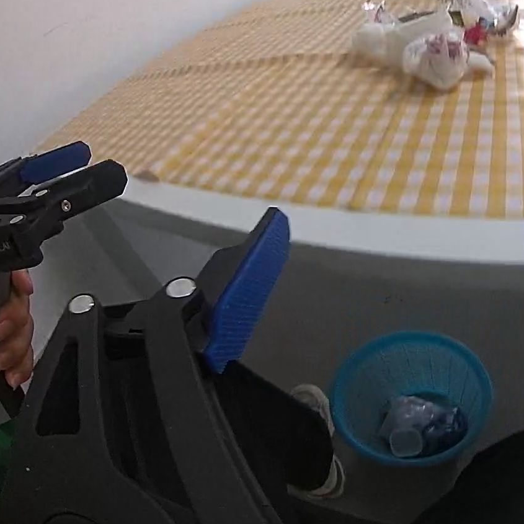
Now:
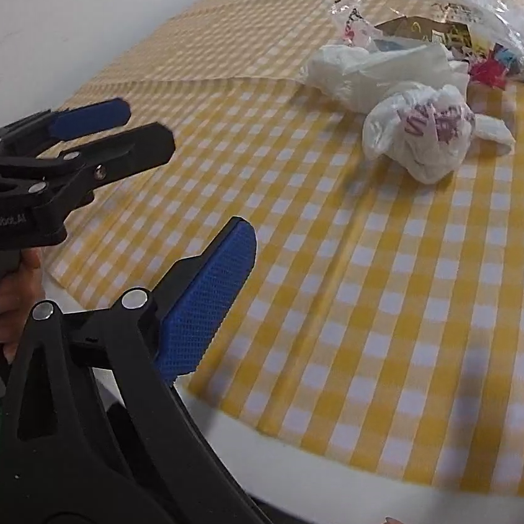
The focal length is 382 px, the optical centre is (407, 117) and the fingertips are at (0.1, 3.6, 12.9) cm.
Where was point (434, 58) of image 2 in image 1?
[443, 20]
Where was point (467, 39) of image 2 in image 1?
[460, 20]
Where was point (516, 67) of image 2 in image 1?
[492, 25]
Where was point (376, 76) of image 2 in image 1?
[406, 34]
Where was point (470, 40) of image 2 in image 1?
[463, 21]
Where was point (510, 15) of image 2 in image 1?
[489, 3]
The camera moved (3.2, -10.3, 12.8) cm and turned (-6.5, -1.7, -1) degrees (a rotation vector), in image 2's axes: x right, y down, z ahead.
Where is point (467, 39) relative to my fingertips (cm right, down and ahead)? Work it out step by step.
Same point in image 1: (460, 20)
Lens distortion: small
With the camera's turn undone = (460, 20) rotated by (6.5, 1.7, 1) degrees = (476, -27)
Shift in y = -27 − 39 = -66 px
Pixels from centre = -27 − 117 = -144 px
Depth = (focal length × move down − pixels from centre × move ahead) / shift = (382 × (-10.3) − (-144) × 12.8) / (-66) = (-3934.6 − (-1843.2)) / (-66) = -2091.4 / (-66) = 31.7 cm
Right of the camera ≈ 5.1 cm
Down from the camera ≈ -6.7 cm
Offset = (right, down, depth) − fingertips = (5.1, -6.7, 31.7) − (0.1, 3.6, 12.9) = (5.0, -10.3, 18.8) cm
Would the fingertips close on that exact spot? no
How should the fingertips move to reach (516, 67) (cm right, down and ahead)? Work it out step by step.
Same point in image 1: (492, 25)
Lens distortion: small
With the camera's turn undone = (492, 25) rotated by (6.5, 1.7, 1) degrees = (509, -22)
Shift in y = -22 − 67 = -89 px
Pixels from centre = -22 − 117 = -139 px
Depth = (focal length × move down − pixels from centre × move ahead) / shift = (382 × (-10.3) − (-139) × 12.8) / (-89) = (-3934.6 − (-1779.2)) / (-89) = -2155.4 / (-89) = 24.2 cm
Right of the camera ≈ 7.1 cm
Down from the camera ≈ -3.3 cm
Offset = (right, down, depth) − fingertips = (7.1, -3.3, 24.2) − (0.1, 3.6, 12.9) = (7.0, -6.9, 11.3) cm
Would the fingertips close on that exact spot? no
